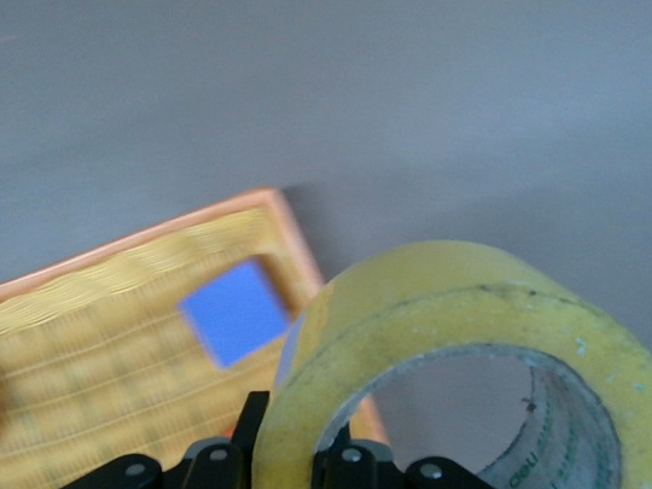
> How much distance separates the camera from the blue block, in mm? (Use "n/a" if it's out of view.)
343 mm
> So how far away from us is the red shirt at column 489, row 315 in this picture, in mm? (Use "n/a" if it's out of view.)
n/a
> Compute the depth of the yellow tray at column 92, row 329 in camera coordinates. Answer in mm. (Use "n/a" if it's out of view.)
398 mm
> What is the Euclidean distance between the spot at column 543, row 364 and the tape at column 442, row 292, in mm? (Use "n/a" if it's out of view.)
31 mm
